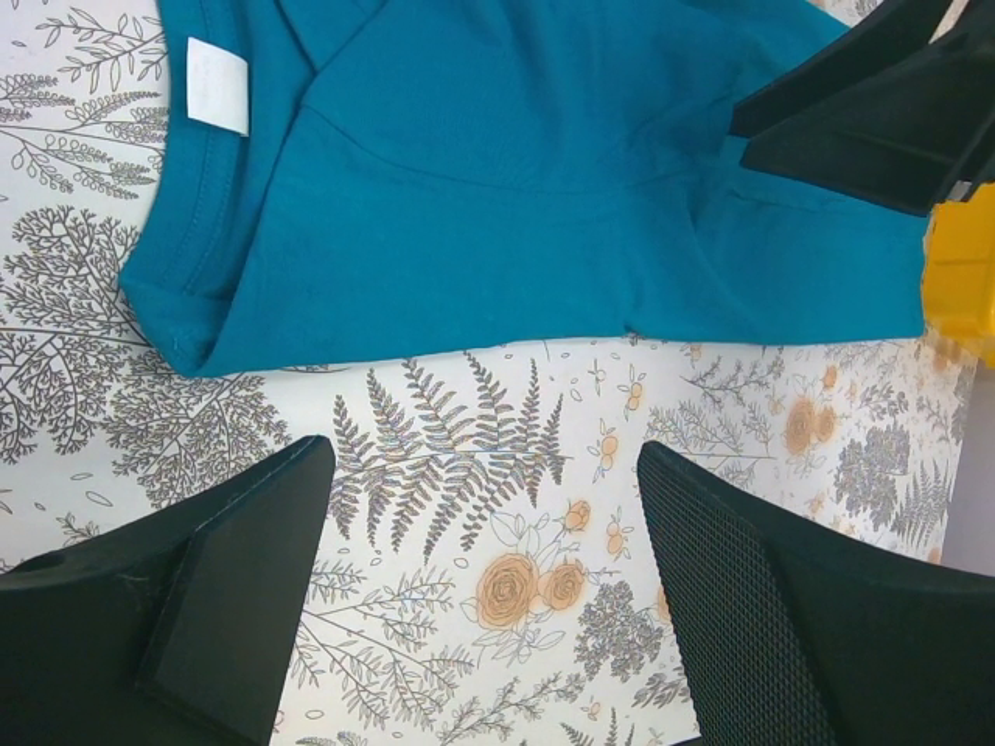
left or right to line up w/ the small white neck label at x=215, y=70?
left
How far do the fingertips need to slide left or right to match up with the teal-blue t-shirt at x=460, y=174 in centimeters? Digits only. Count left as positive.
1.0
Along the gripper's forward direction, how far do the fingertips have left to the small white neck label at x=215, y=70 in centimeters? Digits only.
13.1
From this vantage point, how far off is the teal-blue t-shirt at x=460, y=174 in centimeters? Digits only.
26.9
